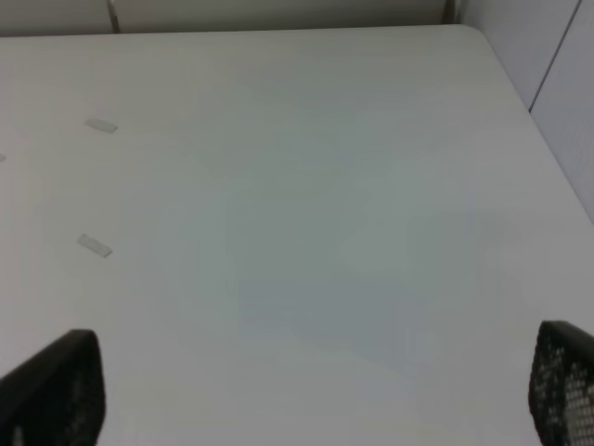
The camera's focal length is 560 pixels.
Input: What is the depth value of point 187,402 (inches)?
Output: It's about 15 in away.
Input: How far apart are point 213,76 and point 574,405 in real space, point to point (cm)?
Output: The distance is about 58 cm.
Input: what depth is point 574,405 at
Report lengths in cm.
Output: I'd estimate 10 cm.
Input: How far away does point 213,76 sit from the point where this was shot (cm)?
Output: Roughly 63 cm.
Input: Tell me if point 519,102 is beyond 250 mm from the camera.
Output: yes
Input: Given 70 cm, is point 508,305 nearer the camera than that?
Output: yes
